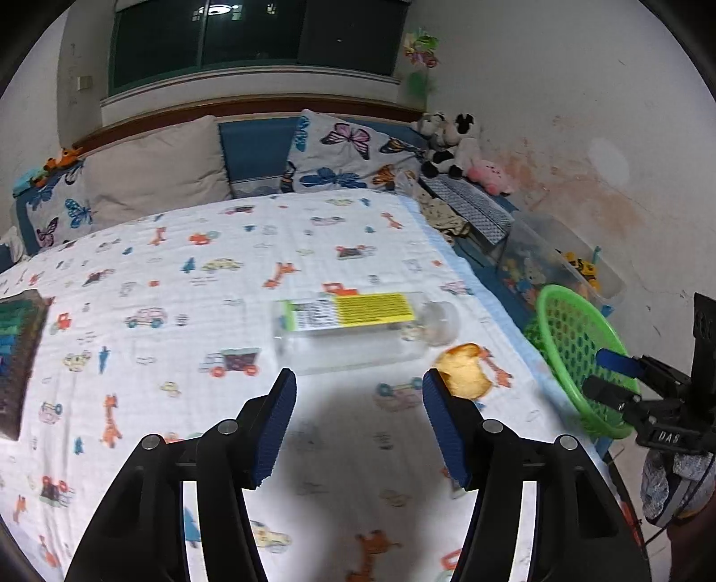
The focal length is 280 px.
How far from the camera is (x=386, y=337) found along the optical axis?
0.27m

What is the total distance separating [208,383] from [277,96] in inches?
57.18

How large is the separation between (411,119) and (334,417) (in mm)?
1683

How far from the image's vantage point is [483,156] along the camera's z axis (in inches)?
42.95

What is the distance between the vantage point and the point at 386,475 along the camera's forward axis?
0.567ft

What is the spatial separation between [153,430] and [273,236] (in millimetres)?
282

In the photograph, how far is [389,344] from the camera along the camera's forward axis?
0.849ft

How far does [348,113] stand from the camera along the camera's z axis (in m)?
1.22

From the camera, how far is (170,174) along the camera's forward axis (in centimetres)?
73.3

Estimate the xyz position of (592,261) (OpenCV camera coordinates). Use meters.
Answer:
(0.831, -0.152, 0.698)

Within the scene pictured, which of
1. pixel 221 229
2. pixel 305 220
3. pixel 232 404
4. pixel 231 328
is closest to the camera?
pixel 232 404

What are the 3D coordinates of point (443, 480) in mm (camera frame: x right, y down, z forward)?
(66, 134, 172)

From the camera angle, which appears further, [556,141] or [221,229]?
[556,141]

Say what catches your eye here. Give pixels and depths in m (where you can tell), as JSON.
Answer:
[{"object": "clear toy bin", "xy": [559, 268]}, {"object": "dark book", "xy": [17, 353]}, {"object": "patterned bed cover", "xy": [178, 278], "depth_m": 0.276}, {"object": "plain pillow", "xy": [156, 170], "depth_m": 0.698}, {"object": "orange crumpled wrapper", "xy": [465, 369], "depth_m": 0.227}, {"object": "clear plastic bottle", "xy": [358, 329]}]

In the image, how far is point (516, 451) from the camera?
0.196 ft

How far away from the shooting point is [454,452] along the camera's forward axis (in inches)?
2.85

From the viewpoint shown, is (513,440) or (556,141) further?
(556,141)

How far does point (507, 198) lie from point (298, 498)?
129.7 cm
